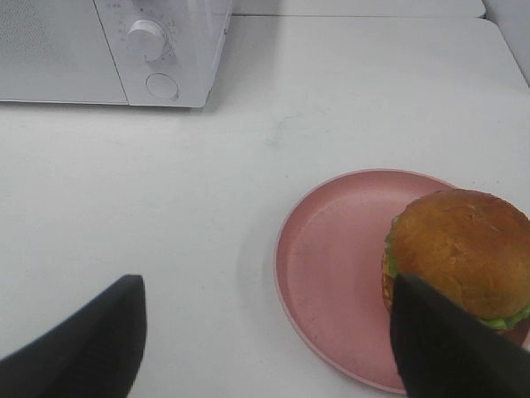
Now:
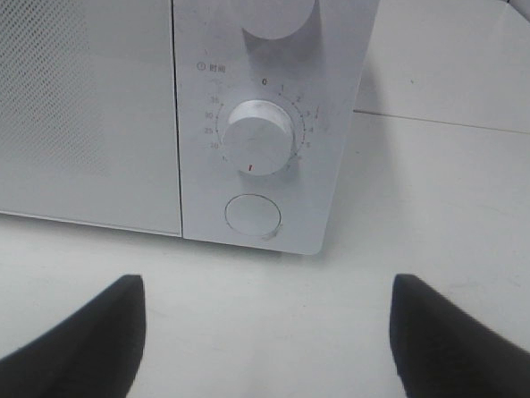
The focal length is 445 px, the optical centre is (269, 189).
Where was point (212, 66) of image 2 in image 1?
[113, 5]
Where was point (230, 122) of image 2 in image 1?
[128, 33]
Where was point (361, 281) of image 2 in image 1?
[234, 120]
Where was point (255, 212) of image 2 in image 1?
[162, 84]
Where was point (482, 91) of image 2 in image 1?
out of view
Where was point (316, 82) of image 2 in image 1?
[167, 7]
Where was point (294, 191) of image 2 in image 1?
[178, 69]
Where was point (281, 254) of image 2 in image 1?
[189, 110]
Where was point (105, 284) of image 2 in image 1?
[90, 133]
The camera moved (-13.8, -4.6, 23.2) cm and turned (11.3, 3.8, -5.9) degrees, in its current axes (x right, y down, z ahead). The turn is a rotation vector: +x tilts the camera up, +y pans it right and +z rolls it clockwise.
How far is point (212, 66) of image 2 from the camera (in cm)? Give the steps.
Same point in image 1: (113, 5)
Lens distortion: small
Corrected for the turn = (113, 5) rotated by (-11.3, -3.8, 5.9) degrees = (105, 82)
Disparity in x = 105 - 212 = -107 px
Pixels from centre = 105 - 269 = -164 px
Depth = (focal length * move right - pixels from centre * move ahead) / disparity = (445 * (-13.8) - (-164) * 23.2) / (-107) = (-6141 - (-3804.8)) / (-107) = -2336.2 / (-107) = 21.8 cm
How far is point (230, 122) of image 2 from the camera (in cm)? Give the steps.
Same point in image 1: (128, 33)
Lens distortion: small
Corrected for the turn = (128, 33) rotated by (-11.3, -3.8, 5.9) degrees = (115, 109)
Disparity in x = 115 - 230 = -115 px
Pixels from centre = 115 - 269 = -154 px
Depth = (focal length * move right - pixels from centre * move ahead) / disparity = (445 * (-13.8) - (-154) * 23.2) / (-115) = (-6141 - (-3572.8)) / (-115) = -2568.2 / (-115) = 22.3 cm
